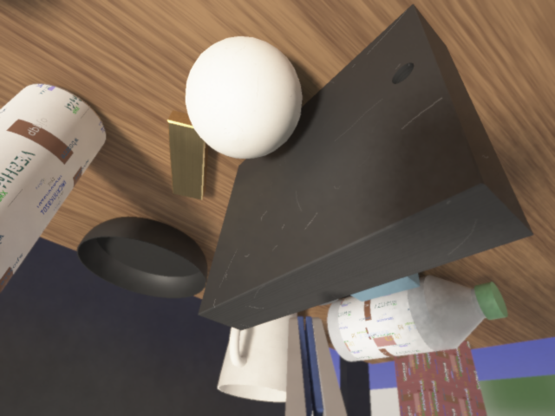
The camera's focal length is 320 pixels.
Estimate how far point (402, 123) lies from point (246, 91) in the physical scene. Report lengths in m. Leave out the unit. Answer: 0.06
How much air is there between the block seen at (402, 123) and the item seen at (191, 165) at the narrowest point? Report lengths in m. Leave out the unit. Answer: 0.02
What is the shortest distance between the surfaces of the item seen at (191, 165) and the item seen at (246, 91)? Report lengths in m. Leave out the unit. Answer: 0.02
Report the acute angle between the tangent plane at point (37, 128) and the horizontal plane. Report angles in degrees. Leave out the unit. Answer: 90
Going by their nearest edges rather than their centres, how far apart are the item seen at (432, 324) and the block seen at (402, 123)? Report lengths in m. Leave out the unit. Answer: 0.17
